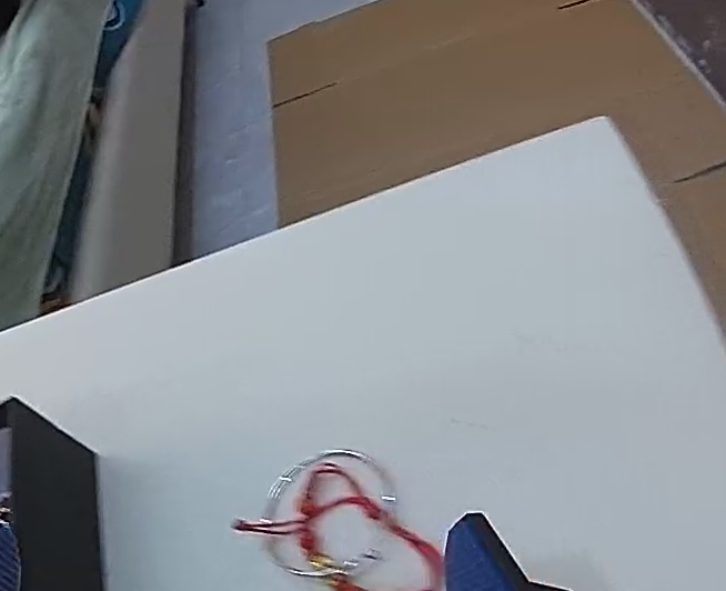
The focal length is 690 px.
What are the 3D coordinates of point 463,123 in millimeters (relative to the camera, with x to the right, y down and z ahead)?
(157, -258, 1008)

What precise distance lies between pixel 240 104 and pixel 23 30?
1.801 ft

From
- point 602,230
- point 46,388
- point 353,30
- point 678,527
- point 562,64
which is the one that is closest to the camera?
point 678,527

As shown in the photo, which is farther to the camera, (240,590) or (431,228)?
(431,228)

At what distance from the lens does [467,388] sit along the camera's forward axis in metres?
0.253

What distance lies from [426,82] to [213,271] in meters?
0.848

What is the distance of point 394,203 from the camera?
322 mm

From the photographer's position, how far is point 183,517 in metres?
0.261

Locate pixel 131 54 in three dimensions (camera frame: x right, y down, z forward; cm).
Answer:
(-34.8, -38.5, 98.3)

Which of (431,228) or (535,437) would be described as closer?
(535,437)

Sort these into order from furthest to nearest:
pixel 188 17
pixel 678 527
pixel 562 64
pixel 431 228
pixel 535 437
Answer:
pixel 188 17 → pixel 562 64 → pixel 431 228 → pixel 535 437 → pixel 678 527

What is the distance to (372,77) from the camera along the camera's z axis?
45.45 inches

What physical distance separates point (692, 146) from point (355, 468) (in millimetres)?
793

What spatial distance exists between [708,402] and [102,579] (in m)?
0.245

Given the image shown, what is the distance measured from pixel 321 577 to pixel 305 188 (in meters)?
0.860

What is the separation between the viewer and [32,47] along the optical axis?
715mm

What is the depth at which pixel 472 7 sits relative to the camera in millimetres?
1181

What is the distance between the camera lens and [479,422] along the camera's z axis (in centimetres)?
24.3

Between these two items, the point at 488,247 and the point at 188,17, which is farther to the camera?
the point at 188,17

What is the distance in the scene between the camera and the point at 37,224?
60.2 cm

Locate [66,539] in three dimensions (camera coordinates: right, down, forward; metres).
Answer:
(-0.116, 0.097, 0.240)

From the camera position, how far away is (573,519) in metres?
0.210

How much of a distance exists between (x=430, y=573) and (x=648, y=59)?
0.974 meters
